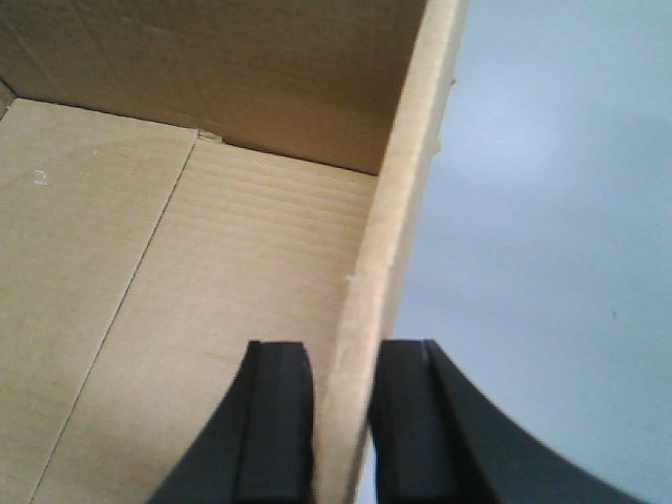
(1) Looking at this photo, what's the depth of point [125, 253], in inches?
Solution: around 12.8 in
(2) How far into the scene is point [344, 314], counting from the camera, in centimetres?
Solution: around 9.9 cm
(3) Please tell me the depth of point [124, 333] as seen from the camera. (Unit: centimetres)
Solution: around 30.4 cm
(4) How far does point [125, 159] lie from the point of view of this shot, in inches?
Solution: around 13.8 in
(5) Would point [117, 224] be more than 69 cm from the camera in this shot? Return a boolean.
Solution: false
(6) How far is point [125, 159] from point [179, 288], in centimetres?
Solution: around 10.5 cm
